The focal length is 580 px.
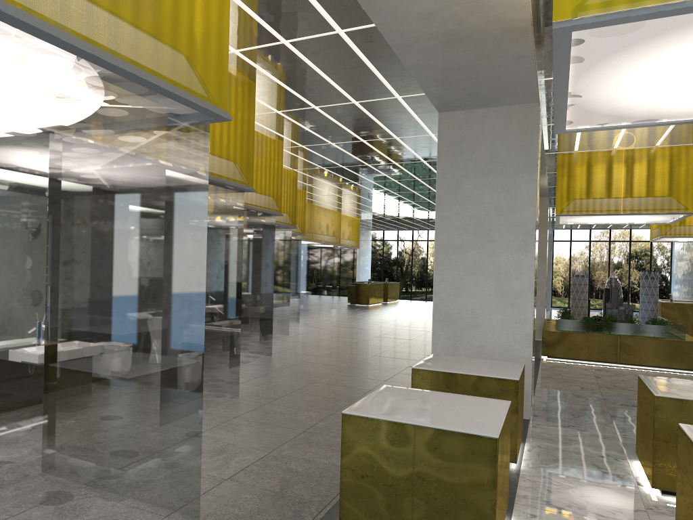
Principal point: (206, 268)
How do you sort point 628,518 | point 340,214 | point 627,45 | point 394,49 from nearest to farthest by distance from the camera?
point 627,45 → point 628,518 → point 394,49 → point 340,214

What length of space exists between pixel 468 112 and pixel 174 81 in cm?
750

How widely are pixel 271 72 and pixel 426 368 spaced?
5.72m

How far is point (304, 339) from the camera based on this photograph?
19772 millimetres

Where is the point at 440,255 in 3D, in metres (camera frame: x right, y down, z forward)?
(4.27, -0.24, 10.54)

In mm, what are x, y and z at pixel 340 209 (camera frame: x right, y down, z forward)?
(7824, -3437, 33522)

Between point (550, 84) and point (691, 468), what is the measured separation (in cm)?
795

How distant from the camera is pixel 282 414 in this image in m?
9.66

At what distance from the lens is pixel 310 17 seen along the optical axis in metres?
7.96

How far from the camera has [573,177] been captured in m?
16.1

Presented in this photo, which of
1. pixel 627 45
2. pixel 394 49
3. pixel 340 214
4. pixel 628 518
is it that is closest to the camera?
pixel 627 45

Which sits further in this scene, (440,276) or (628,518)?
(440,276)

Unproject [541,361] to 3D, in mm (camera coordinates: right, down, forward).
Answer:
(9462, 2626, 16302)

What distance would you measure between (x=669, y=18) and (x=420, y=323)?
24.9 m

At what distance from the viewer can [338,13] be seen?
7.79 metres

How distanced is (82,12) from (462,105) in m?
8.24

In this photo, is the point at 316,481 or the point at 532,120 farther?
the point at 532,120

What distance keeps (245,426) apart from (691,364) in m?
13.5

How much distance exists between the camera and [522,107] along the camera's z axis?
9.87m

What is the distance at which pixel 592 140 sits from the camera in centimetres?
1464

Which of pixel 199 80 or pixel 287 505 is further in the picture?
pixel 287 505

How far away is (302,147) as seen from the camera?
654 inches

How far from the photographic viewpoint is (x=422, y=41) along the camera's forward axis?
24.0 feet
